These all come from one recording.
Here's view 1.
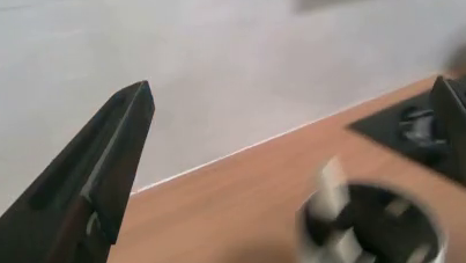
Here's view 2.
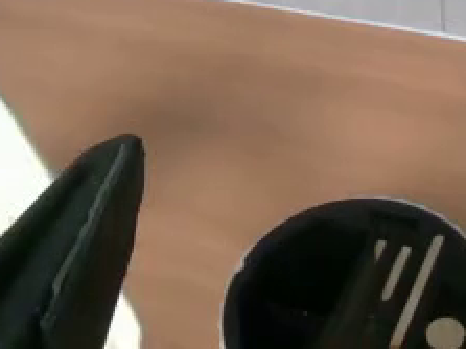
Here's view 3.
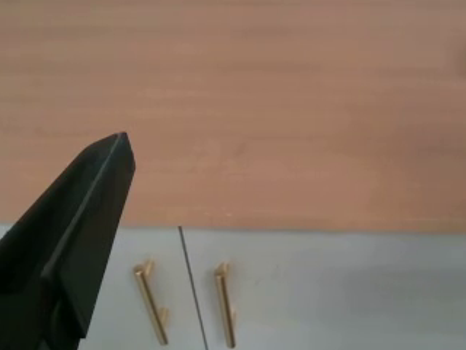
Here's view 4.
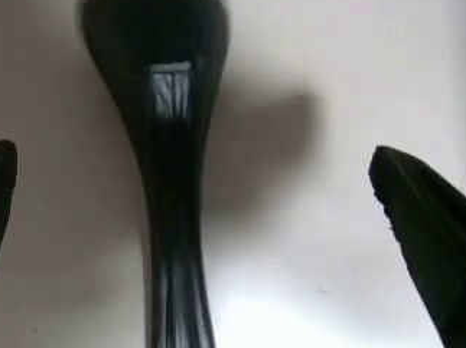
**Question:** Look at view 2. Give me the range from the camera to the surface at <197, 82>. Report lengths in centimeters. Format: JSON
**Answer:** {"answer_cm": 89.8}

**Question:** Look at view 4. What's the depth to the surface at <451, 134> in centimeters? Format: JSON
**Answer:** {"answer_cm": 19.3}

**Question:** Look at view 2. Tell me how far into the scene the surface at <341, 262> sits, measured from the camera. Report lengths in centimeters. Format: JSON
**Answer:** {"answer_cm": 39.8}

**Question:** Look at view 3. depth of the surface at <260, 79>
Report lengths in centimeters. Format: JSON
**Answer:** {"answer_cm": 59.9}

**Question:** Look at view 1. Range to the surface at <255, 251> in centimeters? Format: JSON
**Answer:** {"answer_cm": 64.7}

